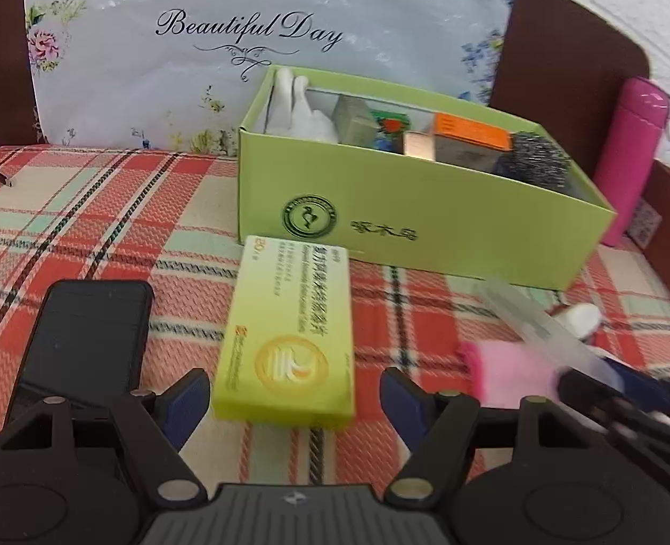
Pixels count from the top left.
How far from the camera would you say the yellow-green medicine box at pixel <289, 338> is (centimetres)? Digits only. 20.0
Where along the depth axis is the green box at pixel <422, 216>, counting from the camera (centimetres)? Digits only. 25.5
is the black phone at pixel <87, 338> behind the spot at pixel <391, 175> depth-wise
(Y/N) N
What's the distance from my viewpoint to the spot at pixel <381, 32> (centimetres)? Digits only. 31.4
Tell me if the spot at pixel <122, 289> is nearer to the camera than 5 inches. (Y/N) N
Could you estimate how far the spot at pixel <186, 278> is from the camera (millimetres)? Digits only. 242
